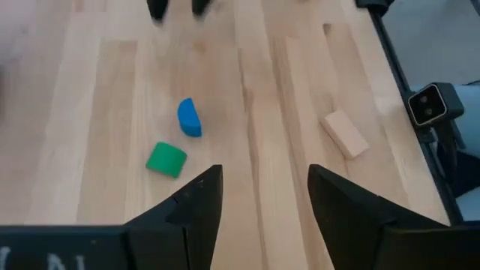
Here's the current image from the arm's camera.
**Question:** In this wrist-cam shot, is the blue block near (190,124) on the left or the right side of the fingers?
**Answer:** For the blue block near (190,124), it's left.

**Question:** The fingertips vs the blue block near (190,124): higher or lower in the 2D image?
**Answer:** The fingertips are lower in the 2D image.

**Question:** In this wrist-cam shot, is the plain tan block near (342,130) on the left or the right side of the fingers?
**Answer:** For the plain tan block near (342,130), it's right.

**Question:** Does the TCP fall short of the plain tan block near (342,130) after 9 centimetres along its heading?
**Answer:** yes

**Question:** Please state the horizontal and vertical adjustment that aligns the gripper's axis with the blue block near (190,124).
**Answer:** To line the gripper up with the blue block near (190,124) in its own frame, it should move 66 millimetres to the left and 22 millimetres down.

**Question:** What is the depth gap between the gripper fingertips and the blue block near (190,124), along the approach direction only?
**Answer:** Approximately 157 millimetres.

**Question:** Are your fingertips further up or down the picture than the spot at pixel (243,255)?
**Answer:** The fingertips are further up in the picture.

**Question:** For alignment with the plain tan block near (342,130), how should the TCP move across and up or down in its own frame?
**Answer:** You'd move 113 millimetres to the right and 39 millimetres down.

